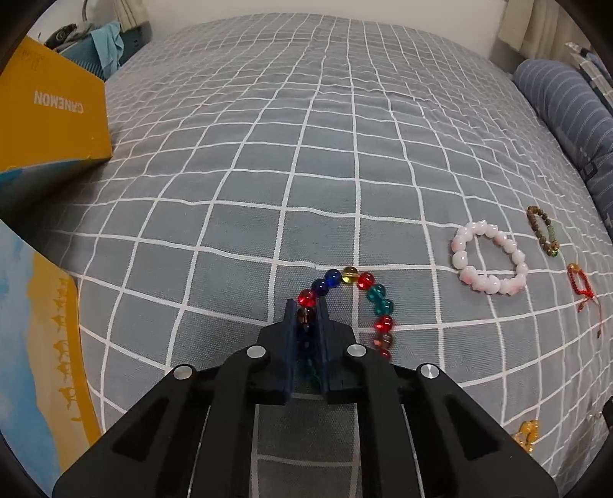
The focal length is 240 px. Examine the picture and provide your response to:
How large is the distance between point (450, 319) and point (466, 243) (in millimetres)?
65

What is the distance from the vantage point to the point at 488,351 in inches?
4.07

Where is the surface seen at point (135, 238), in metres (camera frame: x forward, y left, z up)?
(0.138, 0.121, 0.010)

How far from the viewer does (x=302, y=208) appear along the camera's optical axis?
155 mm

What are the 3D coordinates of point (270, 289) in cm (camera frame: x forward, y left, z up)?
(12.7, 1.9, -2.0)

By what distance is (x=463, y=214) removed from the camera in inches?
6.30

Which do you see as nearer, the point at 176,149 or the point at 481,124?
the point at 176,149

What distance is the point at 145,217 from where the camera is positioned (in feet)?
0.483

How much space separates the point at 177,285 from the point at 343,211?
116 millimetres

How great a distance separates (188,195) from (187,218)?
0.074 ft

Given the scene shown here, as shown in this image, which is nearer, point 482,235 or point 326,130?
point 482,235

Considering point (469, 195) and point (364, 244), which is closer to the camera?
point (364, 244)

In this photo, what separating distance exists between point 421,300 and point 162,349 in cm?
14.9

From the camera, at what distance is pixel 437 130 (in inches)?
9.06

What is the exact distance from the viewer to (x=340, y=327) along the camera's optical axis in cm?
9.5

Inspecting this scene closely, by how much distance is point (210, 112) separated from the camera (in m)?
0.235

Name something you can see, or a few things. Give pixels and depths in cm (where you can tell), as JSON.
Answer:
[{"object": "orange box", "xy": [46, 104]}, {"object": "grey checked bedspread", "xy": [267, 152], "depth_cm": 18.6}, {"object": "multicoloured glass bead bracelet", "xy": [370, 292]}, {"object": "brown bead bracelet", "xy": [542, 229]}, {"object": "printed card", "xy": [42, 338]}, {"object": "red cord bracelet", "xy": [580, 282]}]

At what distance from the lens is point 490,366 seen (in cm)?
9.8
